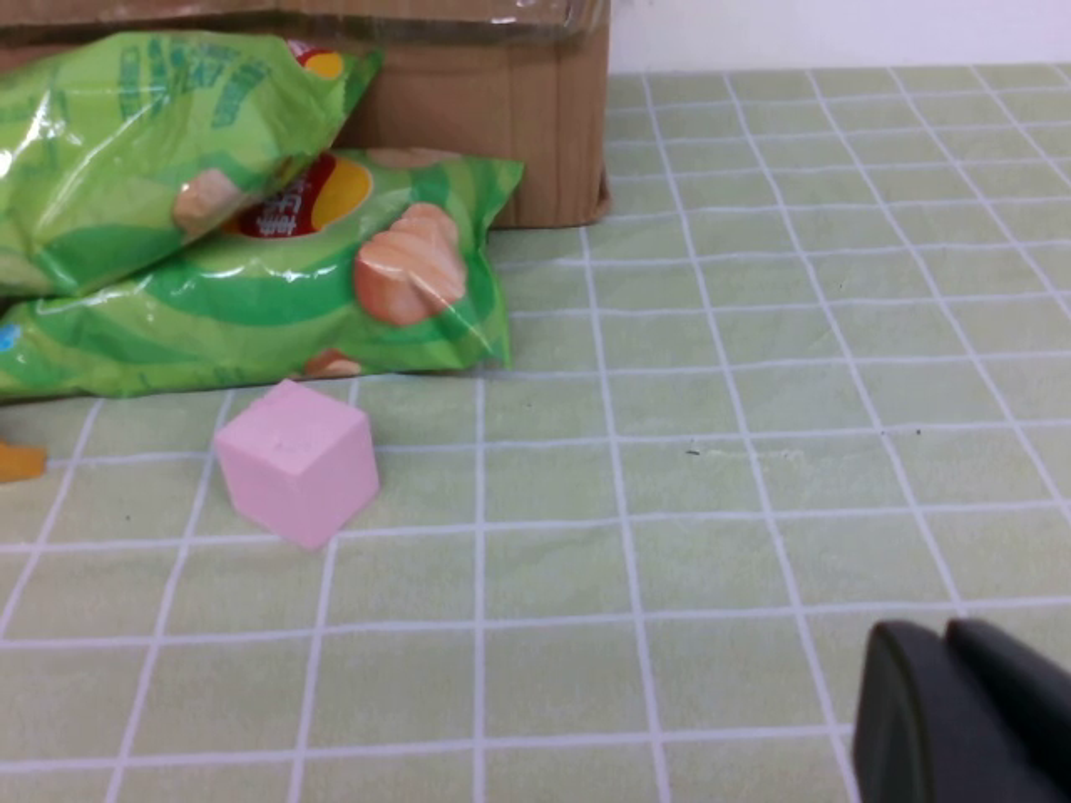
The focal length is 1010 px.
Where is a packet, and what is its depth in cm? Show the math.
Pixel: (139, 138)
Opposite edges: (190, 32), (190, 241)
Size in the image = 241 − 32 = 209 px
Physical size ≈ 7.5 cm
Distance = focal length × physical size ÷ size in the image = 1010 × 7.5 ÷ 209 = 36.2 cm
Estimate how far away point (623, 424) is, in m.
0.38
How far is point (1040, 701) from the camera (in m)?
0.10
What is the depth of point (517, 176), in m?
0.45
